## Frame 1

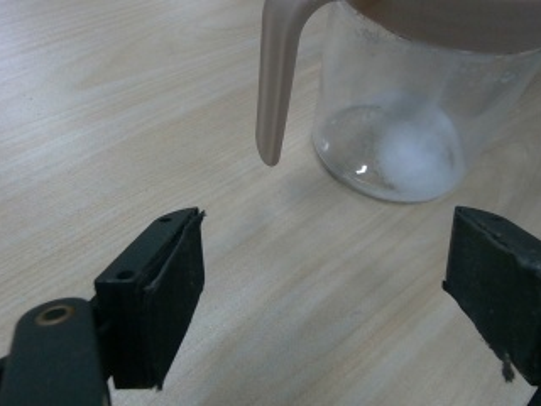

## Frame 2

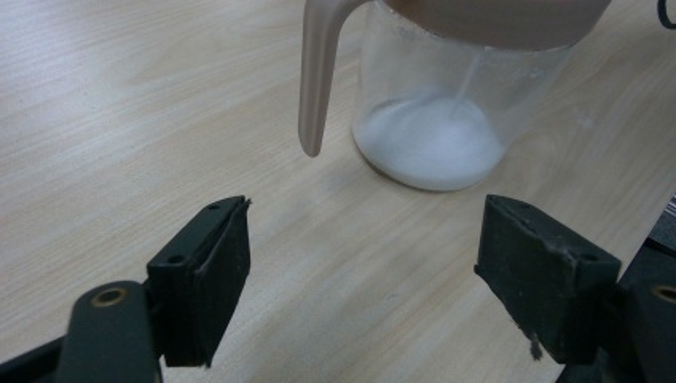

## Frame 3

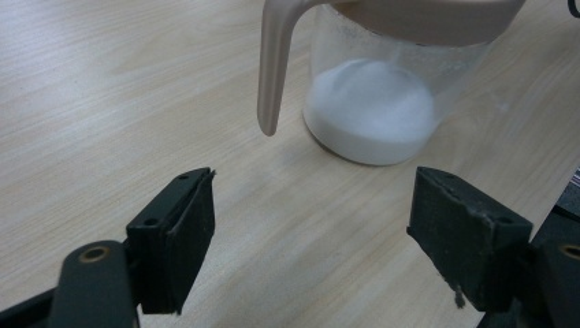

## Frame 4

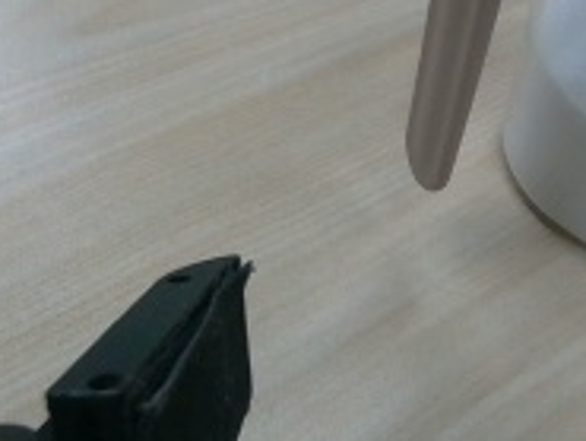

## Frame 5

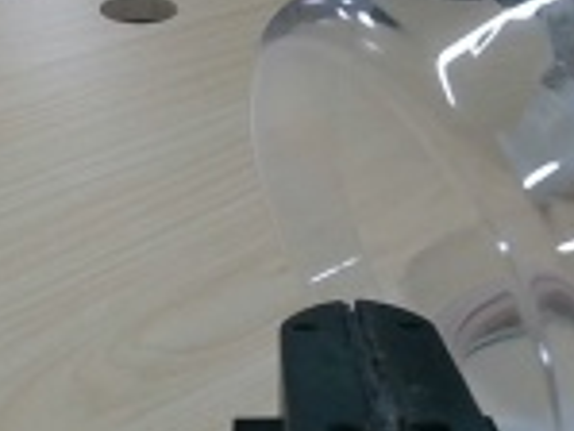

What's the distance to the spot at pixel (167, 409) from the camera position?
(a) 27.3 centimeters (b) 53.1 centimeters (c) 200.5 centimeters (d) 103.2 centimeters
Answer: a
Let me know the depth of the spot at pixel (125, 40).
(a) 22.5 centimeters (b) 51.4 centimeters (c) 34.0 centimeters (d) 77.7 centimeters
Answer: b
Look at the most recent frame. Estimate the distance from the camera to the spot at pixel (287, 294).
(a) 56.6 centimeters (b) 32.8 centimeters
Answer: b
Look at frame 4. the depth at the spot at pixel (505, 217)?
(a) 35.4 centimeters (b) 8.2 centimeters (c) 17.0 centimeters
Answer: c
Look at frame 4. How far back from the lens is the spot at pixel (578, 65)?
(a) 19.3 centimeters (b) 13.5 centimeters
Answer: b
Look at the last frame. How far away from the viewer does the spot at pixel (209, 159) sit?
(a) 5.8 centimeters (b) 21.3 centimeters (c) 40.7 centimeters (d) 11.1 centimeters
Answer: c
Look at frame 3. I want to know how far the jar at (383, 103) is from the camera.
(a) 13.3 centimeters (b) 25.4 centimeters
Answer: a
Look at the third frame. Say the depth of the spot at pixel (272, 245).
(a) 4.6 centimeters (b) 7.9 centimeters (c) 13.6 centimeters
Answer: c
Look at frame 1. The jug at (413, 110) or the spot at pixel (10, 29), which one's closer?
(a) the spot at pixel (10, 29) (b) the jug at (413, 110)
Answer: b
